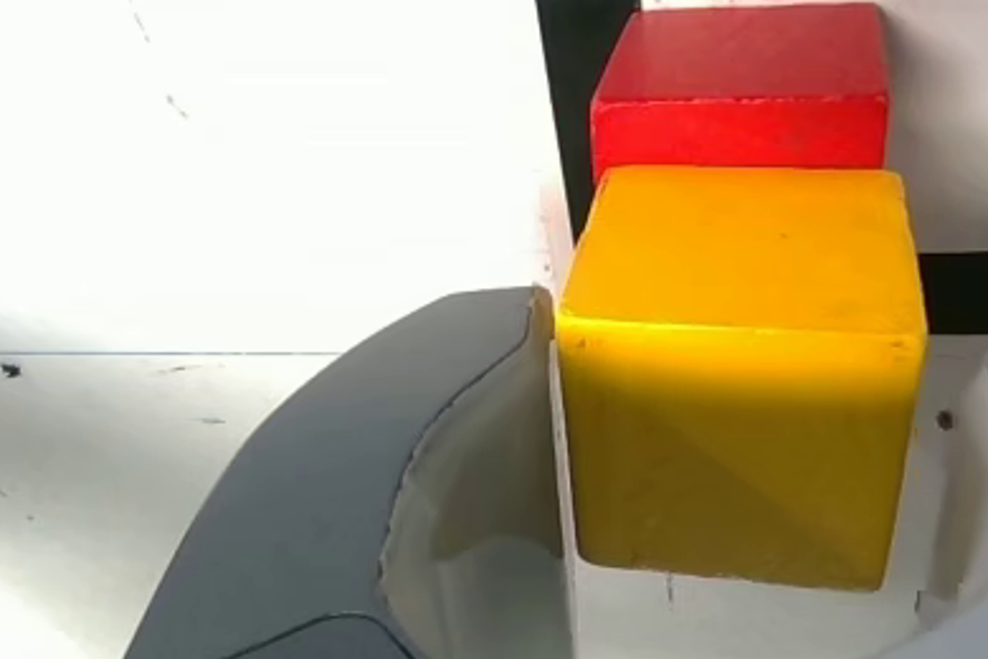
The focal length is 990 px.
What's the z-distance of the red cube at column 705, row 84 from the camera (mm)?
I'd say 137 millimeters.
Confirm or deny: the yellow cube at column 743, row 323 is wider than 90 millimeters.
No
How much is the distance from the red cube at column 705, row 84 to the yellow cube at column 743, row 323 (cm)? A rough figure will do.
I'd say 5 centimeters.
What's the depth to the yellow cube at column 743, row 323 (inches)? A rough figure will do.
Estimated at 4 inches.
